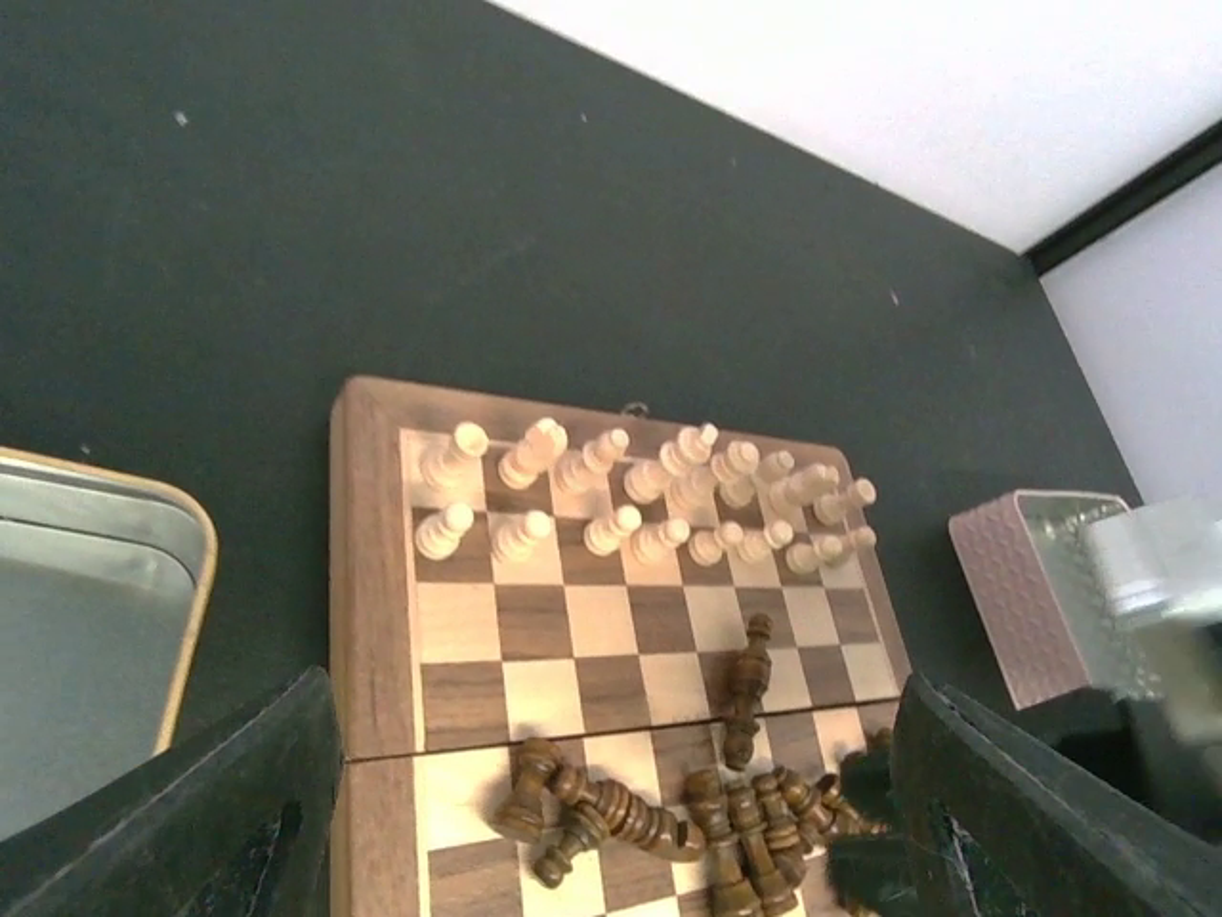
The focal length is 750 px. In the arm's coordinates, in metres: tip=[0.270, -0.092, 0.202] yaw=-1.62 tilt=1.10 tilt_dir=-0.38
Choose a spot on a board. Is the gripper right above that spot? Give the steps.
Board: at (468, 654)
Spot straight below the gripper: (289, 839)
Gap right in the picture: about 0.042 m
Gap up in the picture: about 0.061 m
Picture right, in the arm's axes = (cos(yaw), sin(yaw)) = (cos(-1.62), sin(-1.62)) = (-0.049, -0.999)
Picture up, in the arm's axes = (-sin(yaw), cos(yaw)) = (0.999, -0.049)
Move = gap right * picture right + gap up * picture up = 0.042 * (-0.049, -0.999) + 0.061 * (0.999, -0.049) = (0.059, -0.045) m
Target = tip + move = (0.270, -0.092) + (0.059, -0.045) = (0.329, -0.137) m
Length of the move = sqrt(0.059^2 + (-0.045)^2) = 0.074 m
Lined up (within 0.02 m)? 0.074 >= 0.02, so no
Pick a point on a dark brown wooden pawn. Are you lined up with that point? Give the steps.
Dark brown wooden pawn: at (520, 816)
Spot straight below the gripper: (289, 839)
Gap right in the picture: about 0.064 m
Gap up in the picture: about 0.009 m
Picture right, in the arm's axes = (cos(yaw), sin(yaw)) = (cos(-1.62), sin(-1.62)) = (-0.049, -0.999)
Picture up, in the arm's axes = (-sin(yaw), cos(yaw)) = (0.999, -0.049)
Move = gap right * picture right + gap up * picture up = 0.064 * (-0.049, -0.999) + 0.009 * (0.999, -0.049) = (0.006, -0.064) m
Target = tip + move = (0.270, -0.092) + (0.006, -0.064) = (0.276, -0.156) m
Length of the move = sqrt(0.006^2 + (-0.064)^2) = 0.064 m
Lined up (within 0.02 m)? 0.064 >= 0.02, so no
